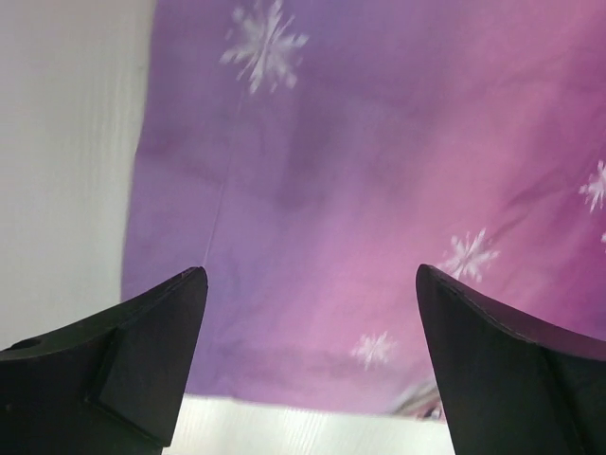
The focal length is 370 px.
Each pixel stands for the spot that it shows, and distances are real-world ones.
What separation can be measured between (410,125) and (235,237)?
4.86 inches

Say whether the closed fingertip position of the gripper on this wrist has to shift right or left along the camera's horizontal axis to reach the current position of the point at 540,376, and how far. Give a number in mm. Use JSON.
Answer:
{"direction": "right", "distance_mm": 42}

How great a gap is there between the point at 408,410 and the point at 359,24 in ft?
0.972

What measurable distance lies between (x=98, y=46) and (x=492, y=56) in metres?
0.206

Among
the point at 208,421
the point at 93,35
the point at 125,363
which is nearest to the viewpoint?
the point at 125,363

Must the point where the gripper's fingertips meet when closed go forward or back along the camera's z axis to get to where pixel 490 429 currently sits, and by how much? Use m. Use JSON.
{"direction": "back", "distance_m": 0.061}

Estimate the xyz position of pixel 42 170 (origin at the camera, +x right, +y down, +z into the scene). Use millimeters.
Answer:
(-148, -32, 204)

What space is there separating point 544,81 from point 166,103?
0.693 feet

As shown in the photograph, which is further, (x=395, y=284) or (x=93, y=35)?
(x=395, y=284)

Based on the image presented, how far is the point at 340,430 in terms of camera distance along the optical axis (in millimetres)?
318

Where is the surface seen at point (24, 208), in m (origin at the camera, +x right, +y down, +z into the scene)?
(-0.164, -0.012, 0.211)

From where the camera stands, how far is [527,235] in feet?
0.813

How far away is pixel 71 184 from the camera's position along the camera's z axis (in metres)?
0.208

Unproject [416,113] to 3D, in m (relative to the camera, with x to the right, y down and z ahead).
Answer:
(0.061, -0.065, 0.209)

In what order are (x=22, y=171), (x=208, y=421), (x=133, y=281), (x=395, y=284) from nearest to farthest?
1. (x=22, y=171)
2. (x=133, y=281)
3. (x=395, y=284)
4. (x=208, y=421)

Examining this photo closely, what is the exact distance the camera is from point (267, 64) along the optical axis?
0.192 metres

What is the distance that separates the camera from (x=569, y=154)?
0.744 feet

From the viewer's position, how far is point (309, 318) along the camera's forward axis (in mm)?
262

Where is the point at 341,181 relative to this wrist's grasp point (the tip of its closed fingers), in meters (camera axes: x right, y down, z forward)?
(0.019, -0.047, 0.072)

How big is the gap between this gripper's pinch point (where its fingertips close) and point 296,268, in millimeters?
96

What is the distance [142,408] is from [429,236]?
7.71 inches

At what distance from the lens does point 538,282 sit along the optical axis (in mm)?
267

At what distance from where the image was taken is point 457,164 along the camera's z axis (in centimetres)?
22.3

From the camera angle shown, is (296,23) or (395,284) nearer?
(296,23)

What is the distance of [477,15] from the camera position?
19.2 cm

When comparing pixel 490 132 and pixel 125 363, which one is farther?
pixel 490 132

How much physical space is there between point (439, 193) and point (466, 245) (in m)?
0.045
